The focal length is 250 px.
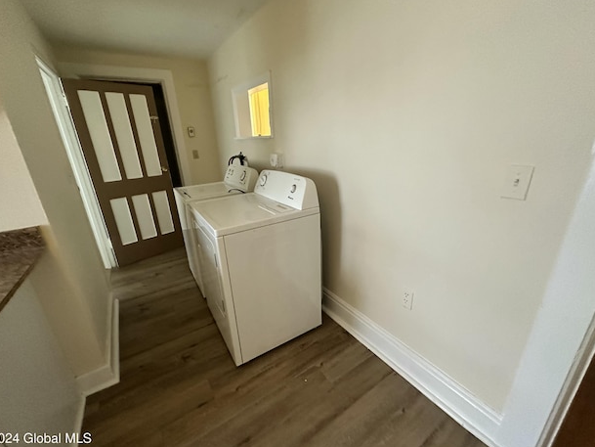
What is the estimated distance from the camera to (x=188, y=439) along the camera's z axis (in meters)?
1.14

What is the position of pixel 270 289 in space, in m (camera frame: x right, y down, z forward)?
(-0.16, 0.39, 1.47)

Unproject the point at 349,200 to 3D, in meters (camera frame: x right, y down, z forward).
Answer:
(0.32, -0.14, 1.55)

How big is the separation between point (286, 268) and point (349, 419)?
81 centimetres

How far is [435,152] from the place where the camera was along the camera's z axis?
1.07 m

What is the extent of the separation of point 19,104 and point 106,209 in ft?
5.78

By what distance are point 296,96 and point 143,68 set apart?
2.05 meters

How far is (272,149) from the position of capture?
2.18 metres

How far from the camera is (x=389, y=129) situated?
122cm

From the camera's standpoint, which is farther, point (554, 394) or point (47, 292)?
point (47, 292)

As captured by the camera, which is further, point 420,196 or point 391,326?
point 391,326

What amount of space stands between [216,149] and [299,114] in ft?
6.39

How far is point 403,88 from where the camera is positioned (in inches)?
44.2

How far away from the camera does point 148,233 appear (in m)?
2.95

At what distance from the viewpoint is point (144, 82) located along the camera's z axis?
9.46ft

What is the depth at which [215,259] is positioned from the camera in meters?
1.35

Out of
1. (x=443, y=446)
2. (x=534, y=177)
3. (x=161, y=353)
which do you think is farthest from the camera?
(x=161, y=353)

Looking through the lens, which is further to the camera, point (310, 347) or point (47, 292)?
point (310, 347)

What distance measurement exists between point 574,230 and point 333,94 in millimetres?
1218

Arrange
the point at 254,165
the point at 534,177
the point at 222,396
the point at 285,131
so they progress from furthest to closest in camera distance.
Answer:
the point at 254,165 > the point at 285,131 > the point at 222,396 > the point at 534,177

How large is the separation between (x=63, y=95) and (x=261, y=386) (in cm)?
302

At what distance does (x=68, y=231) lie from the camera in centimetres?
139

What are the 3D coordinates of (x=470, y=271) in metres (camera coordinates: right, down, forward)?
(0.72, 0.20, 1.05)
